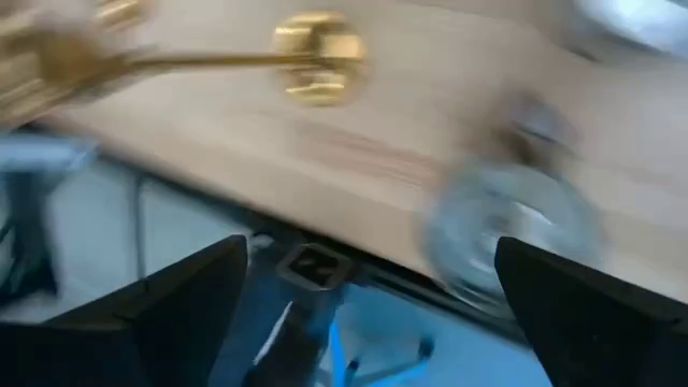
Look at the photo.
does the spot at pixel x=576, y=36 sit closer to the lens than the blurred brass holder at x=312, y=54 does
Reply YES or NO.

YES

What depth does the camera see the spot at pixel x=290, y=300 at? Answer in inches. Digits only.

10.5

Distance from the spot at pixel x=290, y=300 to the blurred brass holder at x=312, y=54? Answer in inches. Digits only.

7.2

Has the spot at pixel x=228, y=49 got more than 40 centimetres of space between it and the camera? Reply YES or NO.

NO

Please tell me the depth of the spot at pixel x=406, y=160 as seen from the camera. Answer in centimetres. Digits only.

25.5

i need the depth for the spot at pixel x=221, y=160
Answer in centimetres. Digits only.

32.3

